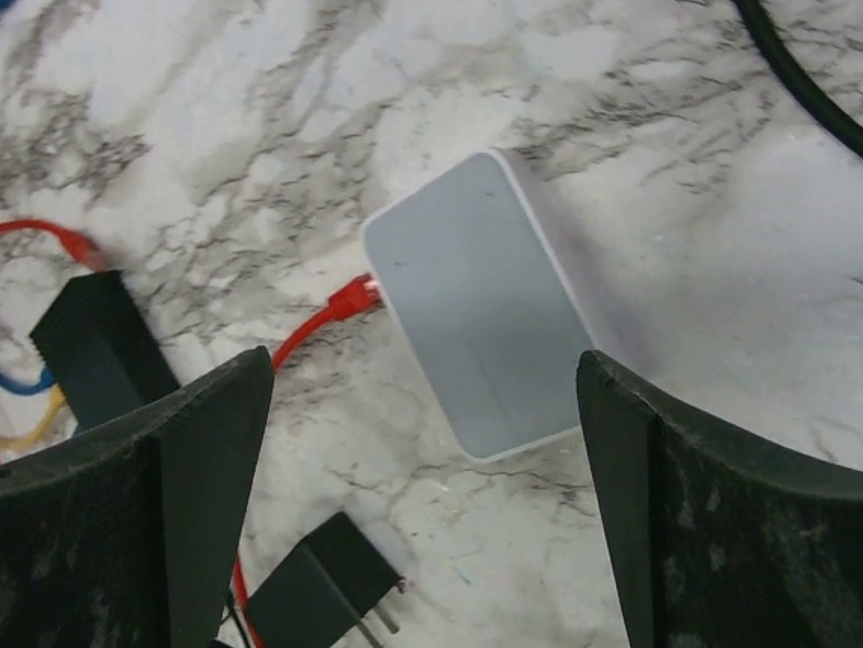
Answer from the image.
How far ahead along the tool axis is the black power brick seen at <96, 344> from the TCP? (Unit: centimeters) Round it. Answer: 10 centimeters
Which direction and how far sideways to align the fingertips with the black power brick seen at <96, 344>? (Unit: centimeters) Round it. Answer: 18 centimeters left
